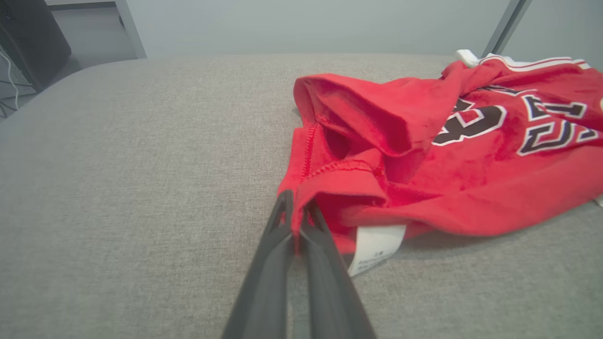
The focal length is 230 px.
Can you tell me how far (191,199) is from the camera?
154 mm

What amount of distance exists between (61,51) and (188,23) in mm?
1284

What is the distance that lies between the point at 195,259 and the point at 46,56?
1674mm

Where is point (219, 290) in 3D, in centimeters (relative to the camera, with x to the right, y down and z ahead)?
(-4.3, 6.3, 11.9)

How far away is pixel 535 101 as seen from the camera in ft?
0.64

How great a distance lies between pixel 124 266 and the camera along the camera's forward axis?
124mm

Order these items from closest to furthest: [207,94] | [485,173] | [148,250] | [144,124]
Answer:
[148,250], [485,173], [144,124], [207,94]

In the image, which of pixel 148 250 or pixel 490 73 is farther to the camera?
pixel 490 73

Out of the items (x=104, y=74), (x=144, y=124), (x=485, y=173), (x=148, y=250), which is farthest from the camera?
(x=104, y=74)

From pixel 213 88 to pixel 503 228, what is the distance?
275mm

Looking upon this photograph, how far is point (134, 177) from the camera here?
0.542 feet

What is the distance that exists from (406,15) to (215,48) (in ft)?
1.64

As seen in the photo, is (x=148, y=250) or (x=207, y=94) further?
(x=207, y=94)

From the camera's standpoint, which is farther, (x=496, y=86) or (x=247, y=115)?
(x=496, y=86)

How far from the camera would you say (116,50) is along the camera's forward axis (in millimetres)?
1475

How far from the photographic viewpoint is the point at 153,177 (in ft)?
0.54

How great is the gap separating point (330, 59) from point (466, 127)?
7.92 inches

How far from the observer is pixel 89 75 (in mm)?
289

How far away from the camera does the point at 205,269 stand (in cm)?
12.5

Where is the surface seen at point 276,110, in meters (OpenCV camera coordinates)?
(-0.024, -0.055, 0.224)

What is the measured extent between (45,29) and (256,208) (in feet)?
5.69

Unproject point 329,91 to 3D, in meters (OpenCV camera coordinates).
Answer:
(0.021, -0.060, 0.183)

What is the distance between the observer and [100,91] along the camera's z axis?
0.26 metres
